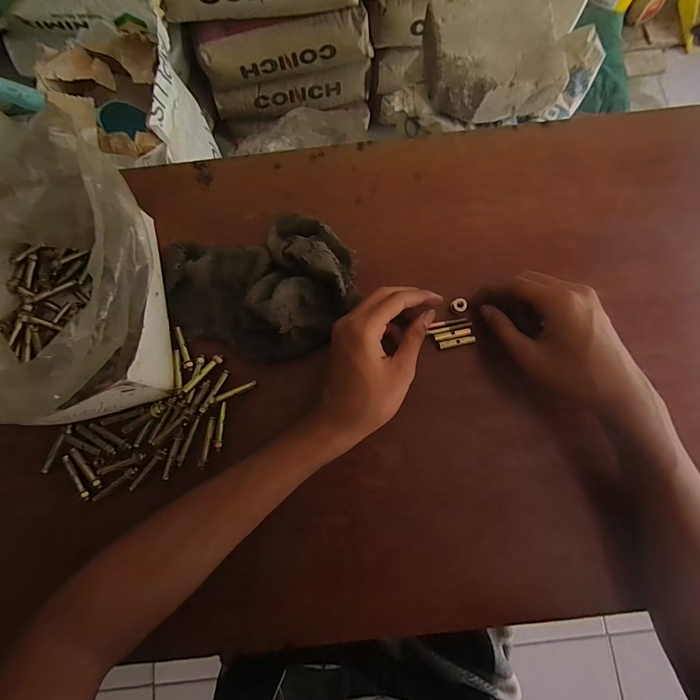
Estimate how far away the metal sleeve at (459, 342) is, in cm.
34.6
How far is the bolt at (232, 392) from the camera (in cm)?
33.5
